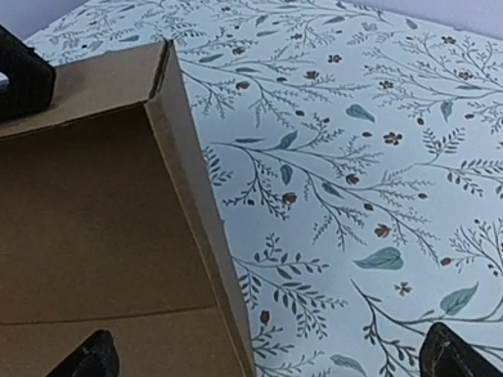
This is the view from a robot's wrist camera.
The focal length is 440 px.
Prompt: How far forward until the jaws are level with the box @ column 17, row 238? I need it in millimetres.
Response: 115

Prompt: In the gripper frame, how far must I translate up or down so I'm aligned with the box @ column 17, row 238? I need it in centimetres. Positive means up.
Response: -6.7

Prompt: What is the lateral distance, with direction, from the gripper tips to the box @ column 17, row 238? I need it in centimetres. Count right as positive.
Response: -14.5

